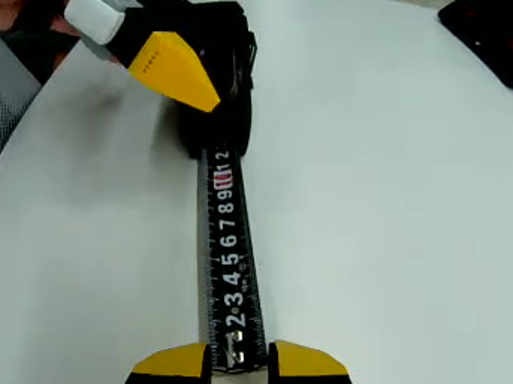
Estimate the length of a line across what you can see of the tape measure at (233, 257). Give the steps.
Real size ≈ 2.3 cm
Opposite edges: (201, 262), (252, 255)
Size in the image = √((252 − 201)² + (262 − 255)²) = 51 px
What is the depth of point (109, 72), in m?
0.286
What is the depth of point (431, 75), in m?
0.280
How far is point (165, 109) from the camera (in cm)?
24.0
